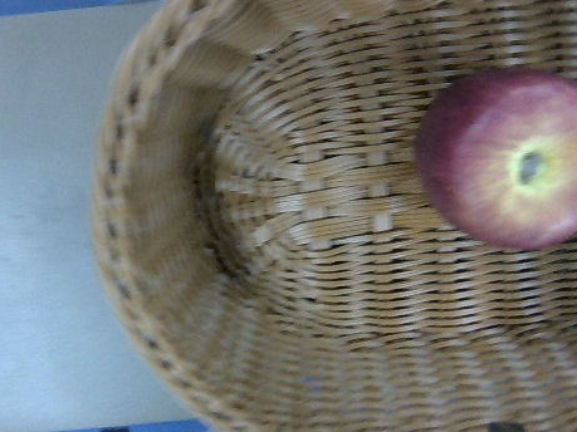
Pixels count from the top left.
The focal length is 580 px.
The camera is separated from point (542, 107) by 221 mm.
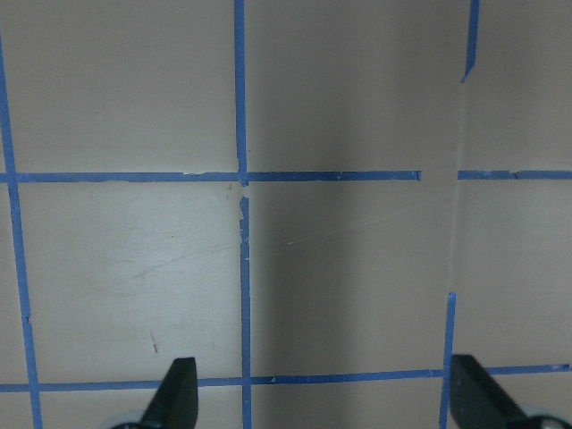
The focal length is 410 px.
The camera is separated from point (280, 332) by 477 mm.
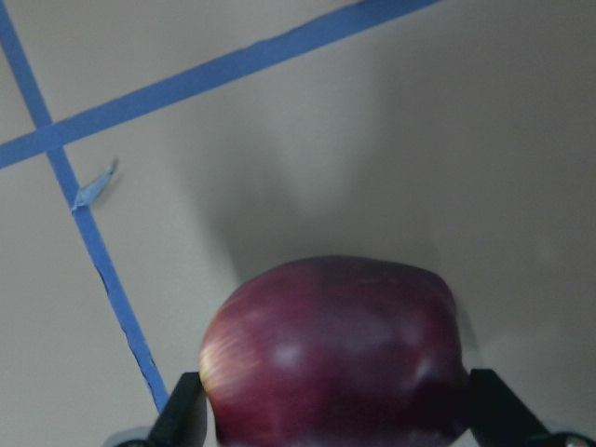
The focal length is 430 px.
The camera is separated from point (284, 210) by 171 mm.
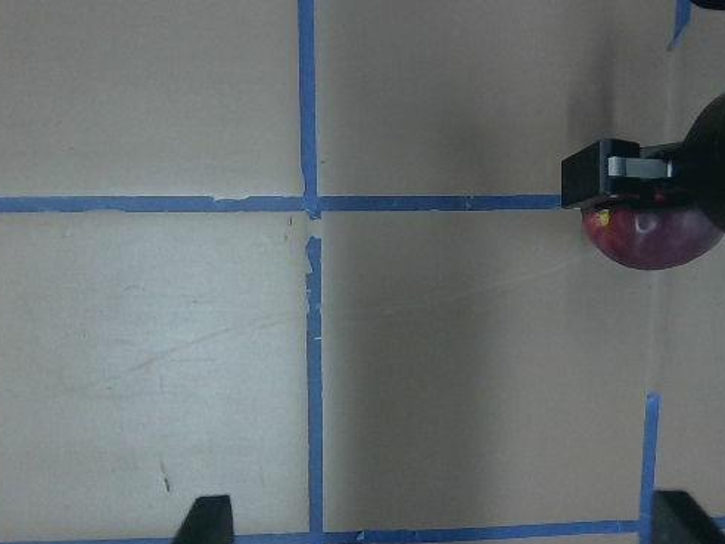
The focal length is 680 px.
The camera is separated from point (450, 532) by 495 mm.
